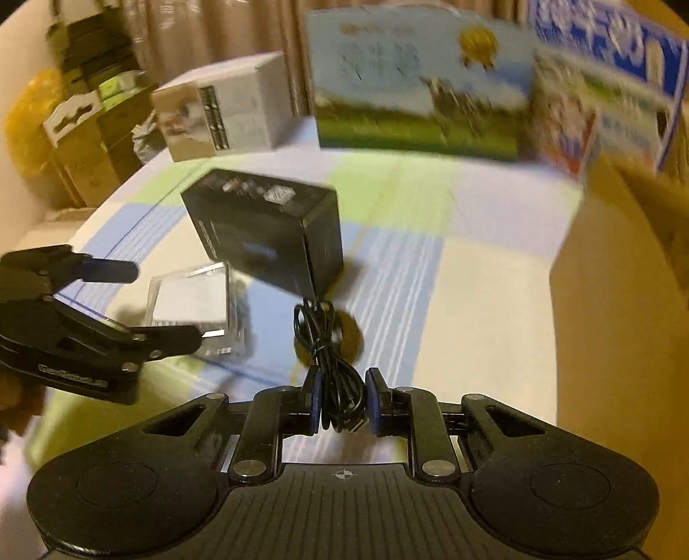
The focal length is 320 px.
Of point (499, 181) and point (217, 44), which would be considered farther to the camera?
point (217, 44)

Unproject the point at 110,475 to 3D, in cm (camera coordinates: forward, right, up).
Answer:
(4.4, -4.7, -3.5)

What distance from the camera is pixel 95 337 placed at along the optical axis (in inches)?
4.81

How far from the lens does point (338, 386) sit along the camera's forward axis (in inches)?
5.03

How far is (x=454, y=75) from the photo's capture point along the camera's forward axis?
0.299m

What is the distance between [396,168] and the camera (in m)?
0.377

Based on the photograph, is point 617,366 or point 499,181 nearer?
point 617,366

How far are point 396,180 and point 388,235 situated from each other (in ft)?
0.335

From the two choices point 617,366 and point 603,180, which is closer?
point 617,366

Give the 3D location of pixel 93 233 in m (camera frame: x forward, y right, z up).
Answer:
(0.353, -0.361, 0.094)

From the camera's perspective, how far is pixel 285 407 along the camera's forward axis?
0.293 ft

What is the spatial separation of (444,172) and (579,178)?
0.210 metres

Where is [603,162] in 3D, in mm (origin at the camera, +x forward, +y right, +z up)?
(147, 171, 90)

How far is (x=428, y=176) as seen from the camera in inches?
14.22

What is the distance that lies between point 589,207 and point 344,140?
325mm

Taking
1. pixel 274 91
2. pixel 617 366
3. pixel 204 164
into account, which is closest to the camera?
pixel 617 366

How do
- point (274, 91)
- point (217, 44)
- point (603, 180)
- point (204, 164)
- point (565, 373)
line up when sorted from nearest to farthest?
point (603, 180) < point (565, 373) < point (274, 91) < point (204, 164) < point (217, 44)

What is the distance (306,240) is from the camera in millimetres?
201

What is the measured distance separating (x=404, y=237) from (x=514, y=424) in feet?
0.785

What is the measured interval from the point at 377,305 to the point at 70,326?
20.8 cm

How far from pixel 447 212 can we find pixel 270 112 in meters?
0.292

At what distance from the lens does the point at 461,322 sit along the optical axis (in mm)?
231

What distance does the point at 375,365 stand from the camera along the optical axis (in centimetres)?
21.5
